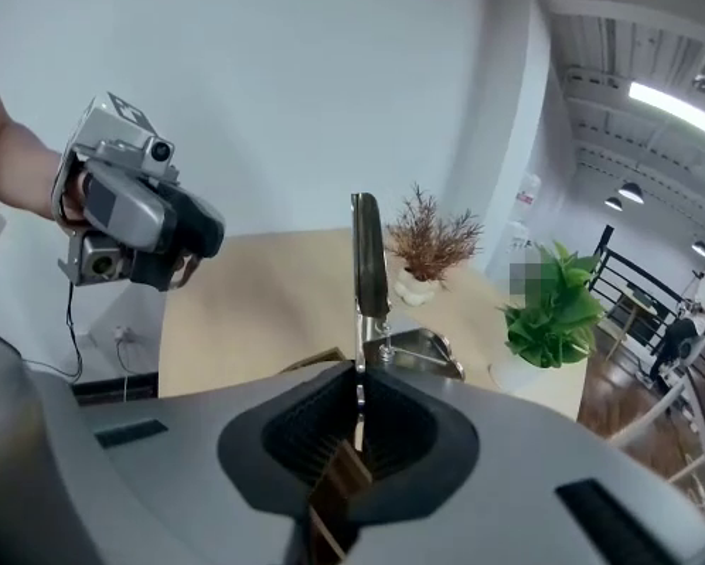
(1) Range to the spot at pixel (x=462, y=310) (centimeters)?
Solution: 55.5 cm.
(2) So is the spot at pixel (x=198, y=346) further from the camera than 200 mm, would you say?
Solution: Yes.
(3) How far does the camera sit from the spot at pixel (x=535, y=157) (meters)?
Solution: 1.734 m.
